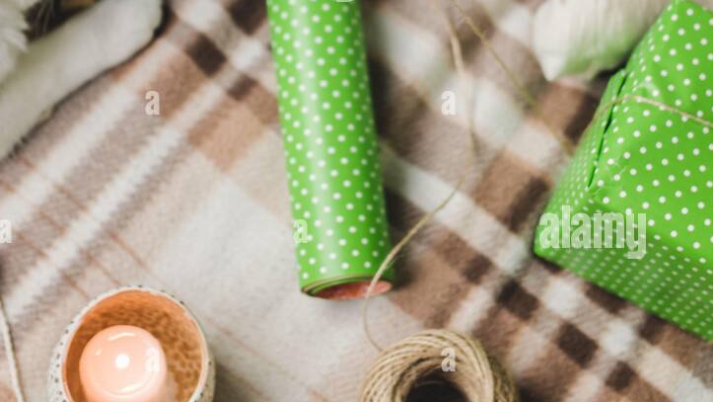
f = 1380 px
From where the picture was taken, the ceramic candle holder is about 61.2 cm away.
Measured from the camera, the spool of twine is 61.3 cm away.
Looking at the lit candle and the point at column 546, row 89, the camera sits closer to the lit candle.
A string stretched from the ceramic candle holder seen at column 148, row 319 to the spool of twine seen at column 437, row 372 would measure 13.0 cm.
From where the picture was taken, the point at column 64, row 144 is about 67.9 cm away.
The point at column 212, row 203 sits 67.0 cm from the camera.
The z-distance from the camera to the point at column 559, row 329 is 64.8 cm.
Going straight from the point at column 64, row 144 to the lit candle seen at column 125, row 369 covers 13.9 cm.
